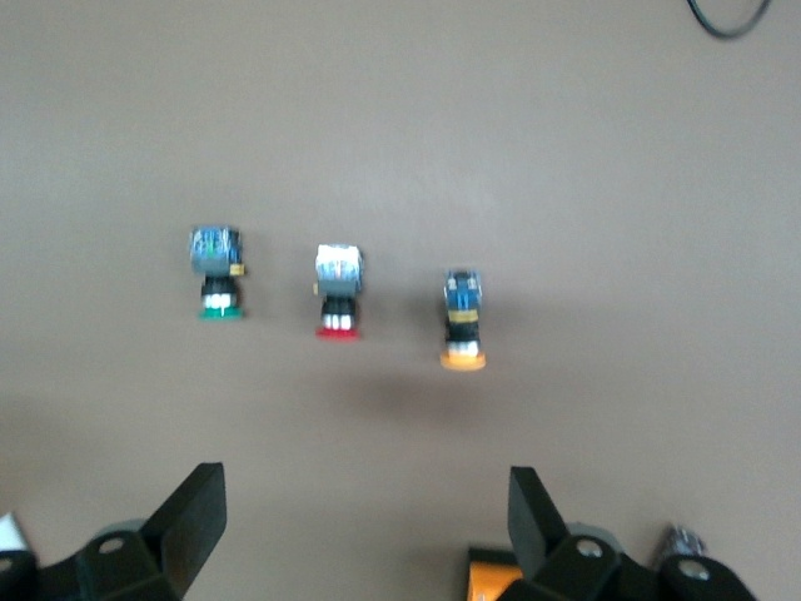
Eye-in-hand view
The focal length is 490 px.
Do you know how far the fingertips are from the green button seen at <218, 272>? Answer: 296 mm
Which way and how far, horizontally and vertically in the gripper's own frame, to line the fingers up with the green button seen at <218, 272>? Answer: left by 143 mm / up by 56 mm
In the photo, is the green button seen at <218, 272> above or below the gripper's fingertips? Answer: above
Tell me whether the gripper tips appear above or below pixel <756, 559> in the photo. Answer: above
